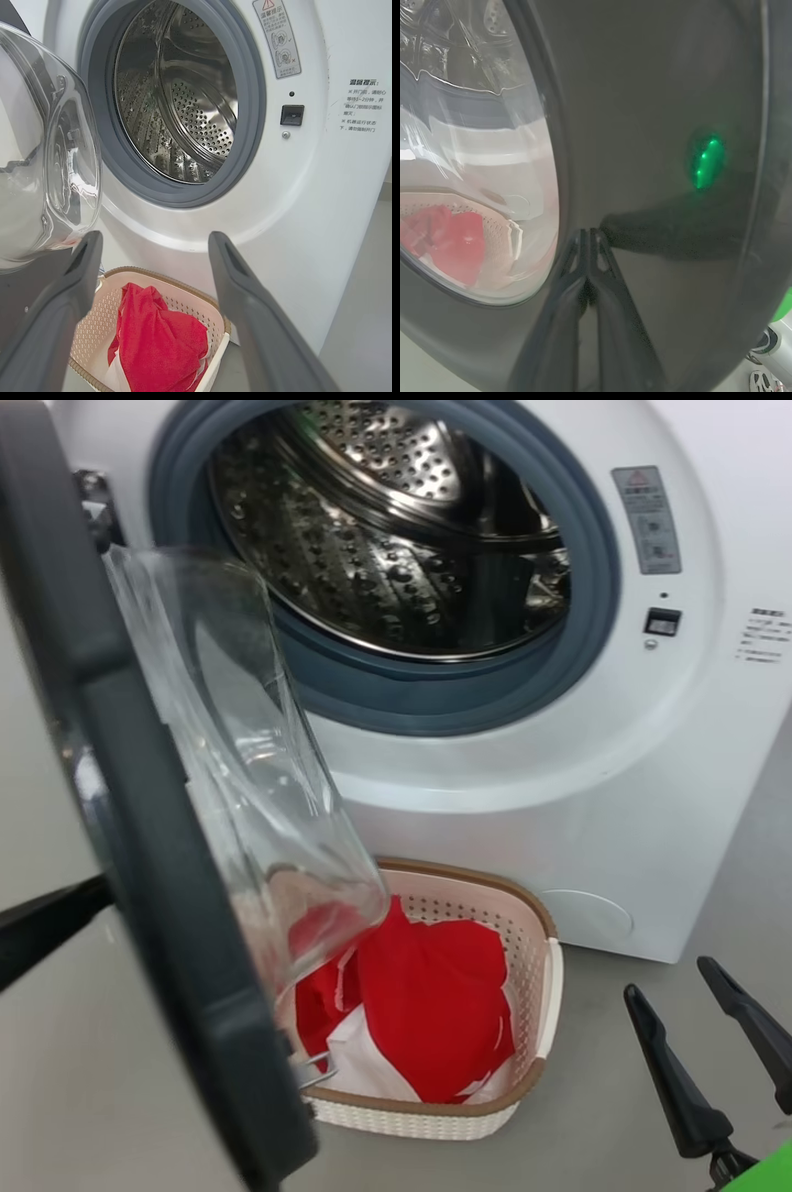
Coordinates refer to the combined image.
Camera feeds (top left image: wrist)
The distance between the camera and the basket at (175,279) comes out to 56 centimeters.
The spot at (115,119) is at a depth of 56 centimeters.
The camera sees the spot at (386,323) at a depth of 64 centimeters.
